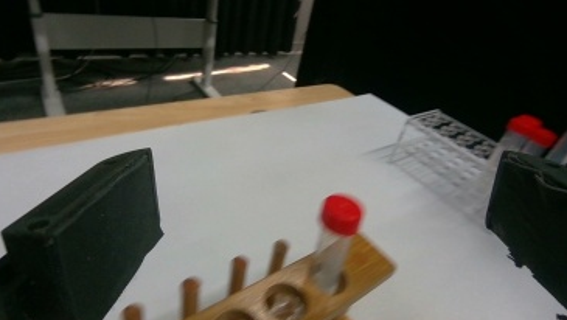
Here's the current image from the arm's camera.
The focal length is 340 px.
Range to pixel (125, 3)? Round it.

1.83 m

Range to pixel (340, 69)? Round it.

1.55 m

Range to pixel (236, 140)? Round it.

0.44 m

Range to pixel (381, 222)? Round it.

0.37 m

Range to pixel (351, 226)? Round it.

0.16 m

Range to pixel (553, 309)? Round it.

0.31 m

